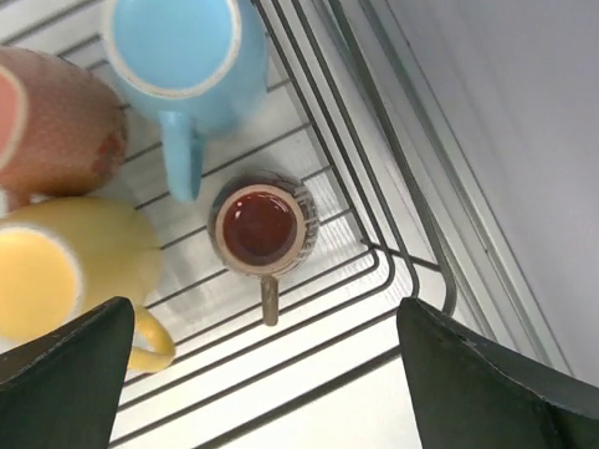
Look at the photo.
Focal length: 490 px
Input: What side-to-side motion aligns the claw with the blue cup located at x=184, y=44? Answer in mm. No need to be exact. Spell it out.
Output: Thirty-four millimetres to the left.
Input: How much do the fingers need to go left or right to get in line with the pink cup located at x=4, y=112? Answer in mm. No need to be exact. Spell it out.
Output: One hundred ten millimetres to the left.
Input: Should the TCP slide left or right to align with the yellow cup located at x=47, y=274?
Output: Left.
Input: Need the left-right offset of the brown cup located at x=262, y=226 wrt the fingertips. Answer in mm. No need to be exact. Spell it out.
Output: Three millimetres to the left.
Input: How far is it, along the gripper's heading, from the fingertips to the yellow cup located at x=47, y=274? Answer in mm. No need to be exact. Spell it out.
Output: Forty-three millimetres.
